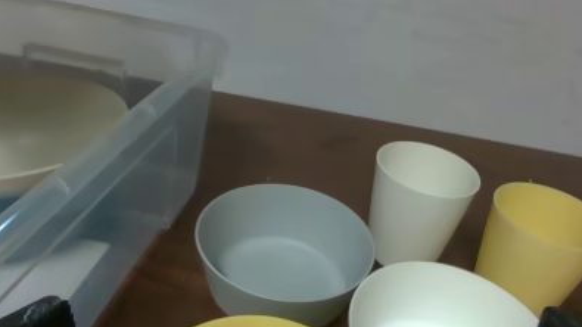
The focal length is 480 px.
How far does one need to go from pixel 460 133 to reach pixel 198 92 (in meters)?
0.402

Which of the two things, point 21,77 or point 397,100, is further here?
point 397,100

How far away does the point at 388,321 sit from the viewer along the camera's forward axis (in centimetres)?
31.4

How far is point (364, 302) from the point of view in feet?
0.969

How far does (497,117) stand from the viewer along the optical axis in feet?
1.961

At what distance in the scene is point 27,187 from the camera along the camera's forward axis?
0.272 metres

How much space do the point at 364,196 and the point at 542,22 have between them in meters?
0.298

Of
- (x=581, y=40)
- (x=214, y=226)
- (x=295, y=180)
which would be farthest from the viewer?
(x=581, y=40)

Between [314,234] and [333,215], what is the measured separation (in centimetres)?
2.5

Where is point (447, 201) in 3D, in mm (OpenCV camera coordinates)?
(104, 25, 316)

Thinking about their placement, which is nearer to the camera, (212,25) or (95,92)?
(95,92)

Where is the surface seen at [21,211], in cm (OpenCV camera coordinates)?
(-9.6, 1.7, 17.0)

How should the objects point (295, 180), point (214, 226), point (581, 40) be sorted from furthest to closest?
1. point (581, 40)
2. point (295, 180)
3. point (214, 226)

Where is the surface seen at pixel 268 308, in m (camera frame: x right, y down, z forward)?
(-0.012, 0.083, 0.274)

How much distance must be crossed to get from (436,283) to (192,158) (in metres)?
0.206

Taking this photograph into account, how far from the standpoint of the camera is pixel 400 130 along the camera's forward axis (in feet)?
1.976

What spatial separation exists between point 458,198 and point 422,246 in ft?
0.166

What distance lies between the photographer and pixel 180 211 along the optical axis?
1.301 feet

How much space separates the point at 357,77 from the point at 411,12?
0.324ft

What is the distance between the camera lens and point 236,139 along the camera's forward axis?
52.5 cm

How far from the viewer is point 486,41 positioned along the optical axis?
1.820 feet

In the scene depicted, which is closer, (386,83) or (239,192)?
(239,192)

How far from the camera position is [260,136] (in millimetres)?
540
